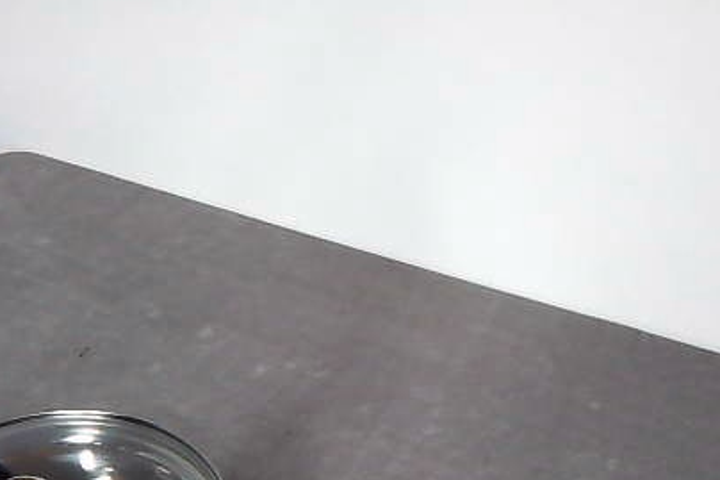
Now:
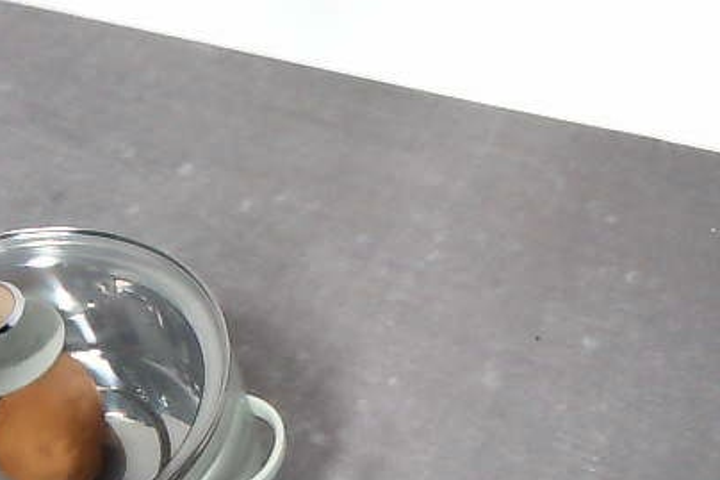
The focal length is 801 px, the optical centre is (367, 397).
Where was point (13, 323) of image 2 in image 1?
out of view
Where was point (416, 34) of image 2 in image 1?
[423, 222]
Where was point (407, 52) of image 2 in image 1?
[414, 236]
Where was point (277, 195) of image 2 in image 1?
[288, 362]
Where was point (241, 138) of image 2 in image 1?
[258, 304]
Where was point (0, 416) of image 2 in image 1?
out of view
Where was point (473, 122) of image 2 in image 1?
[471, 302]
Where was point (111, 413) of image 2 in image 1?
out of view
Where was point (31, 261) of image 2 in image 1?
[64, 441]
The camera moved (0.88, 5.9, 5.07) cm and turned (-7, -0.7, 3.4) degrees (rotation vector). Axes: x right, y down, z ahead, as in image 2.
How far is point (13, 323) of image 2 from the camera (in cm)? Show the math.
Same point in image 1: out of view, so can't triangulate
Depth ≈ 39.7 cm
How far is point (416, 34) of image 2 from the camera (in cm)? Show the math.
Same point in image 1: (423, 222)
Lens distortion: small
Without the rotation = (423, 222) rotated by (7, 0.7, -3.4) degrees = (421, 112)
Shift in y = 112 - 34 = 78 px
Pixels from centre = 112 - 397 = -285 px
Depth = (focal length × move down - pixels from centre × move ahead) / shift = (801 × 5.9 - (-285) × 5.07) / 78 = (4725.9 - (-1444.95)) / 78 = 6170.85 / 78 = 79.1 cm
